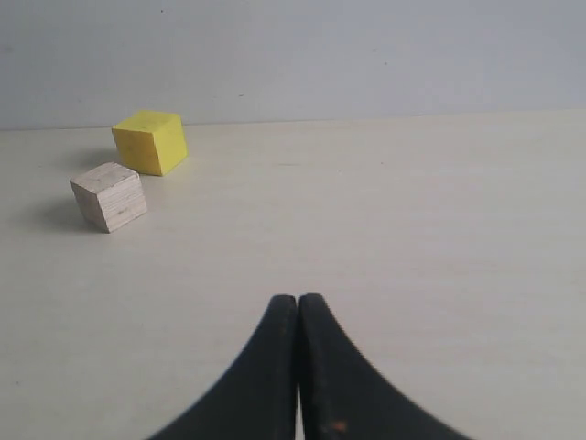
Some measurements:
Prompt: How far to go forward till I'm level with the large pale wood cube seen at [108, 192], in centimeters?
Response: 33.2 centimeters

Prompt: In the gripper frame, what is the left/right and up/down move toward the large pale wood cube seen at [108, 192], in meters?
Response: Left: 0.182 meters, down: 0.076 meters

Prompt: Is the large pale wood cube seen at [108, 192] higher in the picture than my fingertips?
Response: Yes

